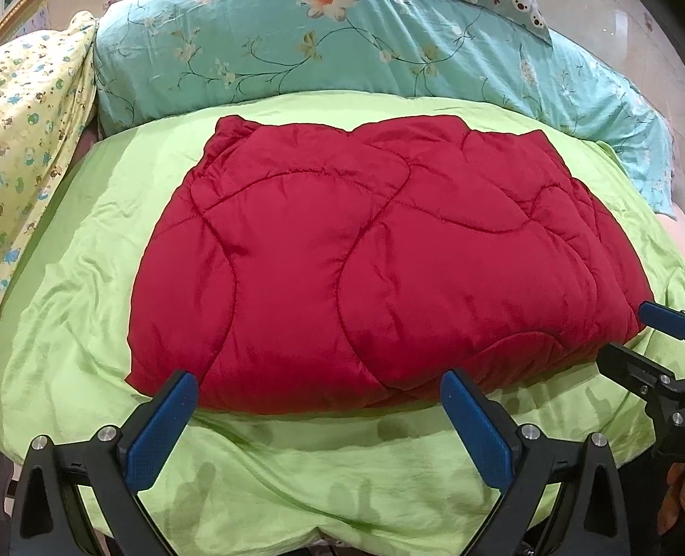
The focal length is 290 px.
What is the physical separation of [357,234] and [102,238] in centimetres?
36.1

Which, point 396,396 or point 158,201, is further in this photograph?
point 158,201

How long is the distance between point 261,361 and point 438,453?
0.490 feet

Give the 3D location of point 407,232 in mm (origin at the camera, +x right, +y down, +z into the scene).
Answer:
(41, -28, 177)

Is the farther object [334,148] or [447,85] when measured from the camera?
[447,85]

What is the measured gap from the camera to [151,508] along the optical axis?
11.1 cm

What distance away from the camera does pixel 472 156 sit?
0.821 feet

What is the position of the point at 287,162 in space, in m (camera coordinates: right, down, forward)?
(-0.044, -0.095, 0.221)

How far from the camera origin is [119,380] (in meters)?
0.18

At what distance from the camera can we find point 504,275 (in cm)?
15.9

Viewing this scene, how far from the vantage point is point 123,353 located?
7.85 inches

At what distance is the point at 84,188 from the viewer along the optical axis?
1.212ft

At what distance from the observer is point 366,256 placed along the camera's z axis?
17.1 centimetres

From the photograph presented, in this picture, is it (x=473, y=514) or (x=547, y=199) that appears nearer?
(x=473, y=514)

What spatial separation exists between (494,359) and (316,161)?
0.635 feet

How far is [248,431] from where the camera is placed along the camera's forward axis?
0.18 meters

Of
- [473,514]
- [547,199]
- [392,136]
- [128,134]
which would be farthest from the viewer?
[128,134]

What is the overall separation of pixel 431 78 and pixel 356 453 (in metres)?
0.70

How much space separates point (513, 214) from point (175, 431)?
0.25m

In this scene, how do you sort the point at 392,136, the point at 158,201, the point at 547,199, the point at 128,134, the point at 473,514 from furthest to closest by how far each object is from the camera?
the point at 128,134
the point at 158,201
the point at 392,136
the point at 547,199
the point at 473,514

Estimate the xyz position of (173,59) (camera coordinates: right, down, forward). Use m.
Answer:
(-0.342, -0.472, 0.403)

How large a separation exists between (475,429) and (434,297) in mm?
83

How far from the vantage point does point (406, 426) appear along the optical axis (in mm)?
192
